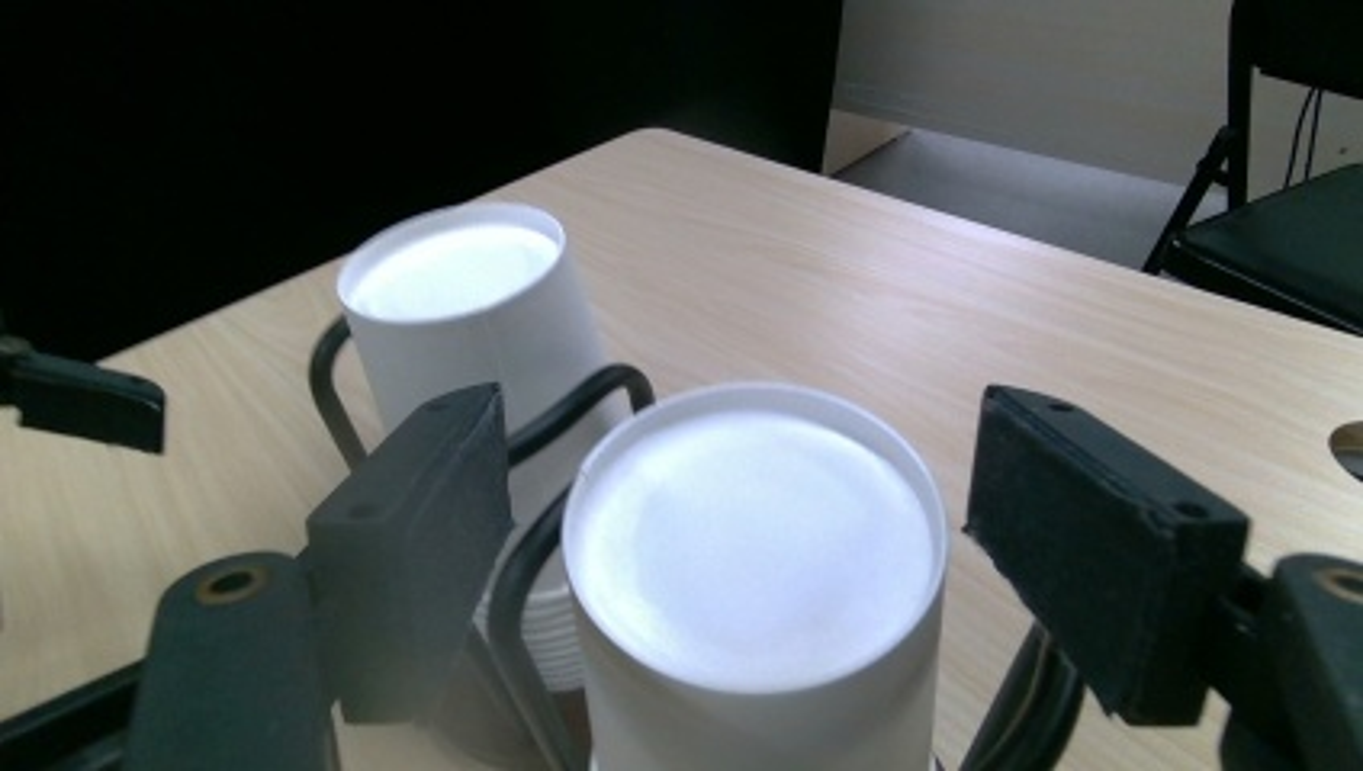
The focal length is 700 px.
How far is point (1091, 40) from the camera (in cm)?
129.5
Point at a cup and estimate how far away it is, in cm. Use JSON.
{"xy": [757, 563], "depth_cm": 10.1}
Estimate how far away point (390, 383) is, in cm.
15.9
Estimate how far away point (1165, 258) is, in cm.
87.6
